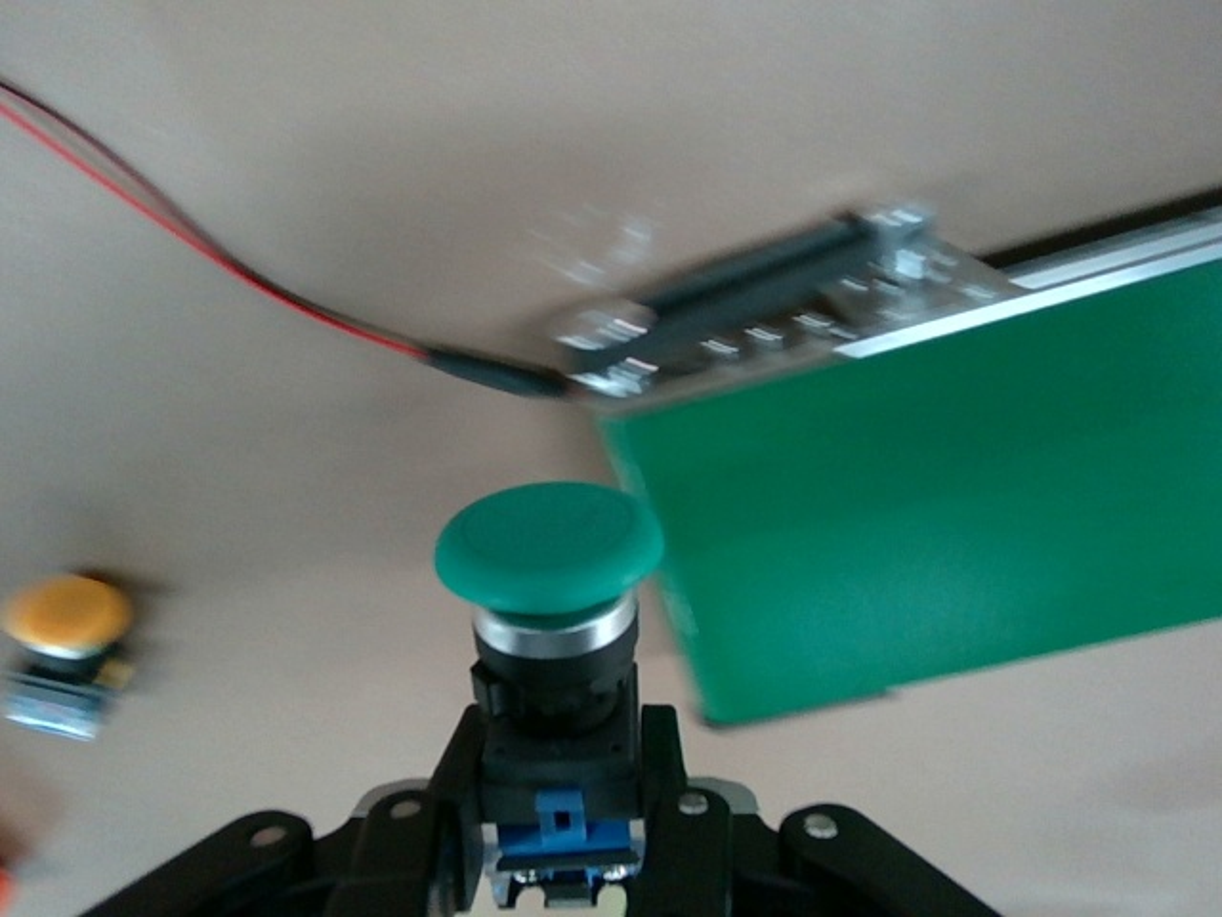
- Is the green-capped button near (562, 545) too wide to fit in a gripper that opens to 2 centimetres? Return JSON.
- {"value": true}
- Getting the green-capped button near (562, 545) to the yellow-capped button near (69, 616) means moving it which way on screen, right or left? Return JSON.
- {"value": "left"}
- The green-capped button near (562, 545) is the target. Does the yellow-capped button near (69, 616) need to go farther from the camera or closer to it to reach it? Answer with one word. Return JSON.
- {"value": "closer"}
